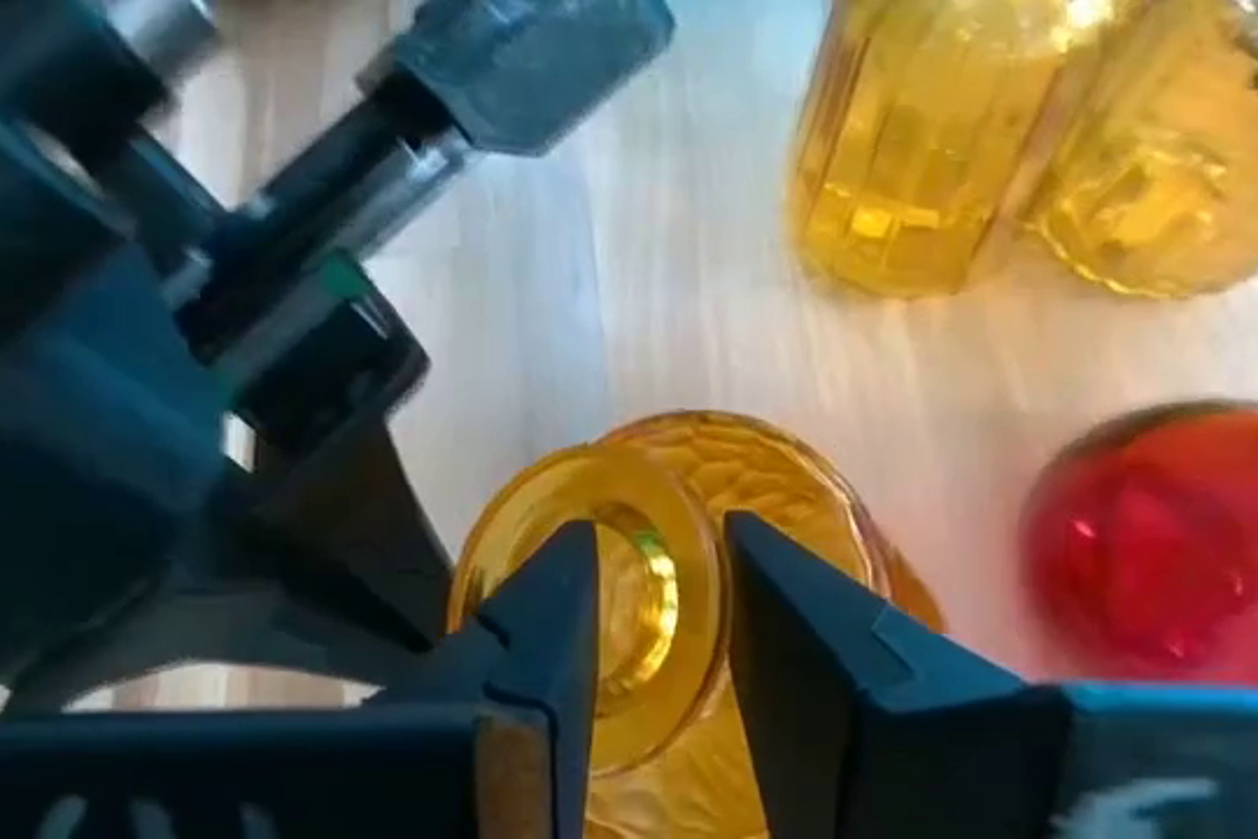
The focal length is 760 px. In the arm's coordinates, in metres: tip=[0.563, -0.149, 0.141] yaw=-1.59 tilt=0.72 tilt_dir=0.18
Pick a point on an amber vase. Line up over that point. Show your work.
Amber vase: pixel (630, 581)
Where the gripper would land: (663, 548)
Gap right in the picture ≈ -0.004 m
Gap up in the picture ≈ -0.005 m
Picture right, in the arm's axes = (cos(yaw), sin(yaw)) = (cos(-1.59), sin(-1.59)) = (-0.019, -1.000)
Picture up, in the arm's axes = (-sin(yaw), cos(yaw)) = (1.000, -0.019)
Move = gap right × picture right + gap up × picture up = -0.004 × (-0.019, -1.000) + (-0.005) × (1.000, -0.019) = (-0.005, 0.004) m
Goal = tip + move = (0.563, -0.149) + (-0.005, 0.004) = (0.558, -0.145) m
Distance to move = √((-0.005)² + 0.004²) = 0.006 m
Lined up to begin with (within 0.02 m)? 0.006 < 0.02, so yes
